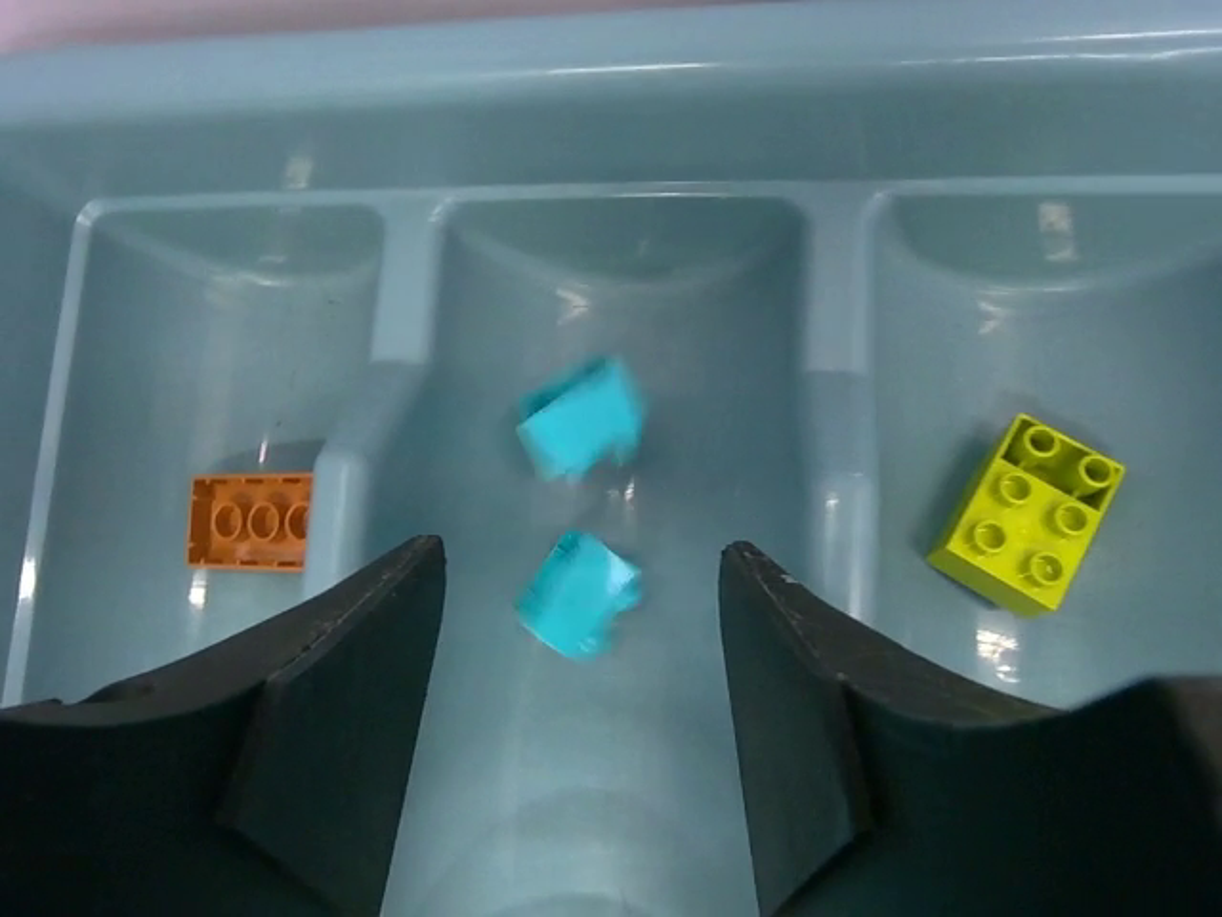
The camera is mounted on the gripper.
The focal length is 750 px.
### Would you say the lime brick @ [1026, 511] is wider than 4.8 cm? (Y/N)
N.

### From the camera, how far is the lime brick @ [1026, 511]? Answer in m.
0.202 m.

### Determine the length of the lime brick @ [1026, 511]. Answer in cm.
5.0 cm.

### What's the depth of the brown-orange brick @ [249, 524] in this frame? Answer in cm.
24.5 cm.

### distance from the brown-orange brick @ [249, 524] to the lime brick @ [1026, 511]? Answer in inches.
9.3 in.

